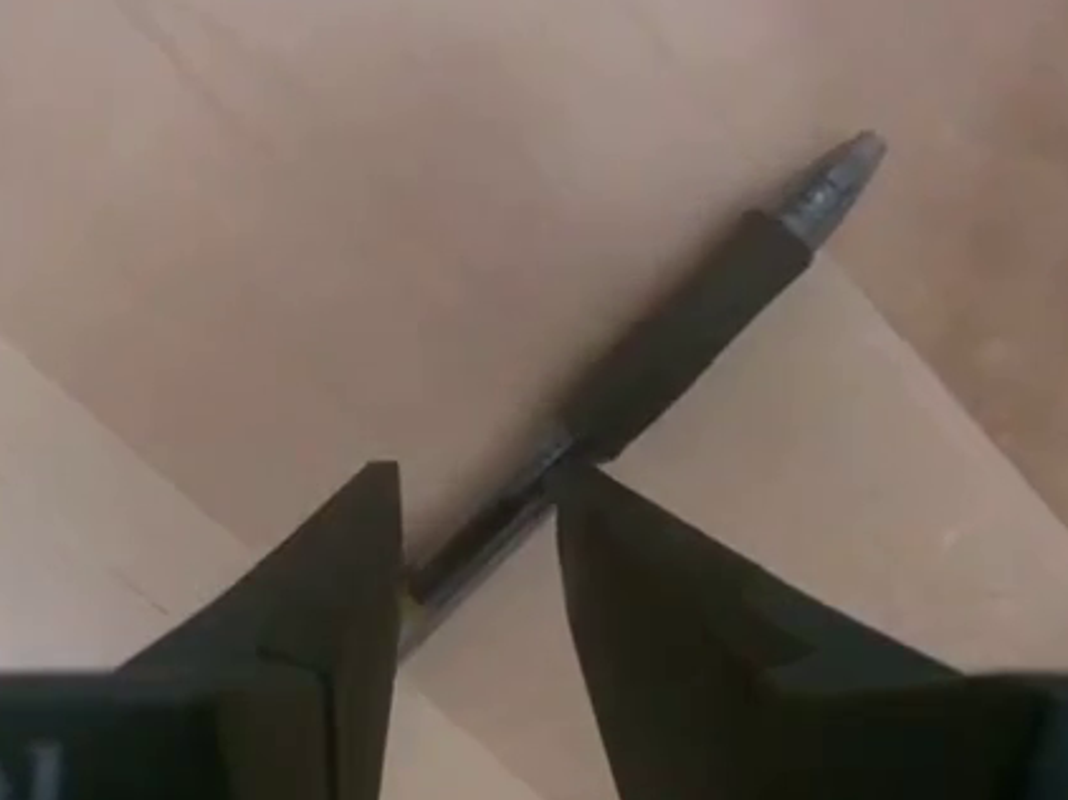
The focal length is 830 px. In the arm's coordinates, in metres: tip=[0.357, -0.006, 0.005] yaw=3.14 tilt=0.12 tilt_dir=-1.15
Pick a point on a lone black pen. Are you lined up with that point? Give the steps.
Lone black pen: pixel (659, 378)
Where the gripper would land: (489, 470)
Error right in the image ≈ 0.024 m
Error up in the image ≈ 0.015 m
Image right, in the arm's axes = (cos(yaw), sin(yaw)) = (cos(3.14), sin(3.14)) = (-1.000, 0.002)
Image up, in the arm's axes = (-sin(yaw), cos(yaw)) = (-0.002, -1.000)
Move = error right × image right + error up × image up = 0.024 × (-1.000, 0.002) + 0.015 × (-0.002, -1.000) = (-0.024, -0.015) m
Goal = tip + move = (0.357, -0.006) + (-0.024, -0.015) = (0.333, -0.021) m
Length of the move = √((-0.024)² + (-0.015)²) = 0.028 m
Lined up (within 0.02 m)? 0.028 ≥ 0.02, so no
